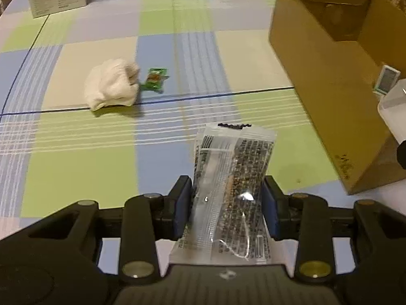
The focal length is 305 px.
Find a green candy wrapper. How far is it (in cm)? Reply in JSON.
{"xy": [155, 78], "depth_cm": 45.5}
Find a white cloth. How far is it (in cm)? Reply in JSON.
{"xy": [112, 88], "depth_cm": 38.4}
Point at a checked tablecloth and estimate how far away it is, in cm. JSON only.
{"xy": [73, 176], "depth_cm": 33.3}
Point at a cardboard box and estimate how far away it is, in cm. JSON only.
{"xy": [321, 45], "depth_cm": 38.0}
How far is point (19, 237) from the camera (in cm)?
6.2
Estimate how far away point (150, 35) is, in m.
0.552
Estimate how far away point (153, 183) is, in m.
0.343
